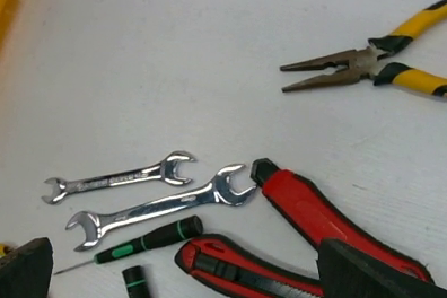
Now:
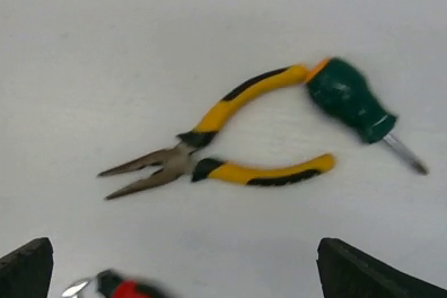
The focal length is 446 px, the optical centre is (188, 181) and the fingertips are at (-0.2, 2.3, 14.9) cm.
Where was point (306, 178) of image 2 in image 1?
out of view
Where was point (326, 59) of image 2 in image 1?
out of view
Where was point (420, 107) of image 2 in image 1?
out of view
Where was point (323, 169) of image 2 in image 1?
out of view
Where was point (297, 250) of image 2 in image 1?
out of view
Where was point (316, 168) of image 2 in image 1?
out of view
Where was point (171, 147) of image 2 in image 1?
[361, 48]
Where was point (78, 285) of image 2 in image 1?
[233, 166]
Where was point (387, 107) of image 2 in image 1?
out of view
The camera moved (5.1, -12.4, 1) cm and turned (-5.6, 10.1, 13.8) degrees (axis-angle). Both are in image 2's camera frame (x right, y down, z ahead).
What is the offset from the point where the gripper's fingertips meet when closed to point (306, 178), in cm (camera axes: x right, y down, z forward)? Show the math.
Match in image 1: out of view, so can't triangulate
Depth by eye ≈ 29.7 cm
Right of the camera = (x − centre x) × depth ÷ focal length = (306 − 188) × 29.7 ÷ 446 = 7.9 cm
Down from the camera = (y − centre y) × depth ÷ focal length = (178 − 181) × 29.7 ÷ 446 = -0.2 cm
From the fingertips = (right, down, depth) − fingertips = (7.9, -0.2, 29.7) − (-0.2, 2.3, 14.9) = (8.1, -2.5, 14.8) cm
Between the fingers? no
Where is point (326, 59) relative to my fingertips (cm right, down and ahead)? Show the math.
Match in image 1: out of view, so can't triangulate
Depth by eye ≈ 27.8 cm
Right of the camera = (x − centre x) × depth ÷ focal length = (326 − 188) × 27.8 ÷ 446 = 8.6 cm
Down from the camera = (y − centre y) × depth ÷ focal length = (59 − 181) × 27.8 ÷ 446 = -7.6 cm
From the fingertips = (right, down, depth) − fingertips = (8.6, -7.6, 27.8) − (-0.2, 2.3, 14.9) = (8.8, -9.9, 12.9) cm
Between the fingers? no
